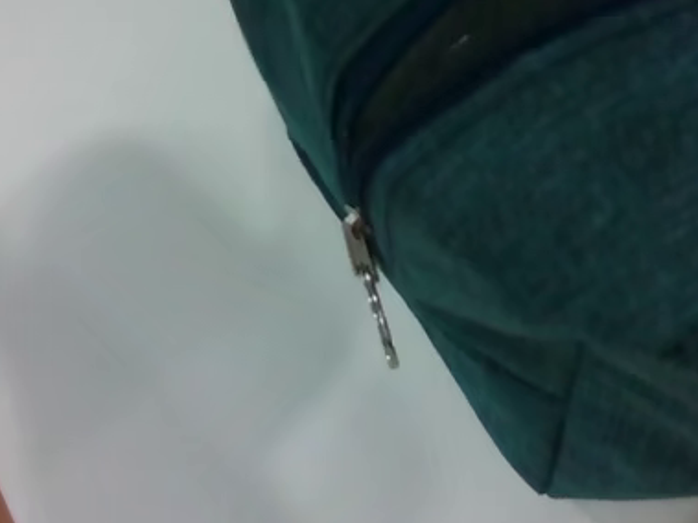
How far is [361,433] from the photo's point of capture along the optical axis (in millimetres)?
339

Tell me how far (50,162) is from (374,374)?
0.150 meters

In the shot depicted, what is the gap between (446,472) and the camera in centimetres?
32.6

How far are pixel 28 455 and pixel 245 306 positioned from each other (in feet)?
0.275

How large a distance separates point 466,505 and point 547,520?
2.4 cm

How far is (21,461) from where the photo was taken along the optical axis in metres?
0.371

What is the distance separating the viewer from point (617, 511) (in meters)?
0.307

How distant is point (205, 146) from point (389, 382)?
0.366 feet

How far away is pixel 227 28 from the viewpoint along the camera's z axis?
0.408 meters

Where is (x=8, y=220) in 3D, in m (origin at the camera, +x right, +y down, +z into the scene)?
(-0.120, -0.015, 0.408)

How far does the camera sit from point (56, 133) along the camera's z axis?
1.361ft

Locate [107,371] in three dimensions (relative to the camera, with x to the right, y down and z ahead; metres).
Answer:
(-0.078, 0.036, 0.374)

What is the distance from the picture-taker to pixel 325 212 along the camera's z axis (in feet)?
1.211

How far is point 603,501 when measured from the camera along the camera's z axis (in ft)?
1.012

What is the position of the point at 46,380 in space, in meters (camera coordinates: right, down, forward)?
(-0.099, 0.039, 0.380)

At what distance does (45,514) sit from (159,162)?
12.2 centimetres

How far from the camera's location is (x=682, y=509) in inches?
11.88

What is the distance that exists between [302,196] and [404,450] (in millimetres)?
94
